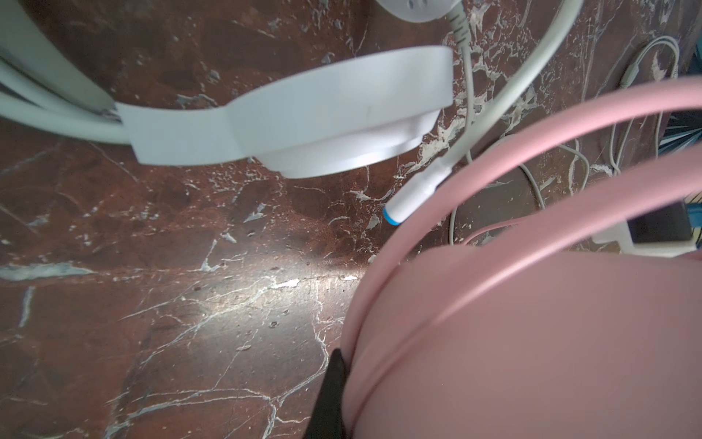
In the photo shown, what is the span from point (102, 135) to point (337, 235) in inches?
5.49

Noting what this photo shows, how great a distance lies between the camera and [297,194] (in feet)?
0.563

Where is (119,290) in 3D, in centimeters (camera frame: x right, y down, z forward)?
(-13.2, 3.8, 14.0)

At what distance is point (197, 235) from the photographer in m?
0.151

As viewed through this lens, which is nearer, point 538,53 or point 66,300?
point 538,53

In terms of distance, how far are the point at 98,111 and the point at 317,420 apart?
12.7 centimetres

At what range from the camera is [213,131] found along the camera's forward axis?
91mm

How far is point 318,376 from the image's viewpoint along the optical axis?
0.226 m

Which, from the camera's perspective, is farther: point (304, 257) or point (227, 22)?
point (304, 257)

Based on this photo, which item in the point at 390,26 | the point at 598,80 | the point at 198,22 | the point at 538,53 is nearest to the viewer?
the point at 538,53

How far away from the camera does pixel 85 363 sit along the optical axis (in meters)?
0.142

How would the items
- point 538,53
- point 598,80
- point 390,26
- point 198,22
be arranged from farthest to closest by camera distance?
point 598,80, point 390,26, point 198,22, point 538,53

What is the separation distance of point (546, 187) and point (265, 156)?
1.189ft

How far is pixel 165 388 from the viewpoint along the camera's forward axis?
0.166 meters

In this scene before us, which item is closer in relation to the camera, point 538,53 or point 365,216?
point 538,53

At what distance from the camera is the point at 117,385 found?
0.153 metres

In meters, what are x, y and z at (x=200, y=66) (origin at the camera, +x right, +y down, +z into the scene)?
(-0.079, -0.075, 0.130)

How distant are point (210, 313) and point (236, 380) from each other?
61mm

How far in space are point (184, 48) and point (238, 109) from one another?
0.262 feet

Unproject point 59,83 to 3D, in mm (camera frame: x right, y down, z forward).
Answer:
(-103, -45, 87)

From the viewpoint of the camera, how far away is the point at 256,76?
14.2 cm

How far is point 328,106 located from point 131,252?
0.142 metres

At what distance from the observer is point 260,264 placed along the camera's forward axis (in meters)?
0.173
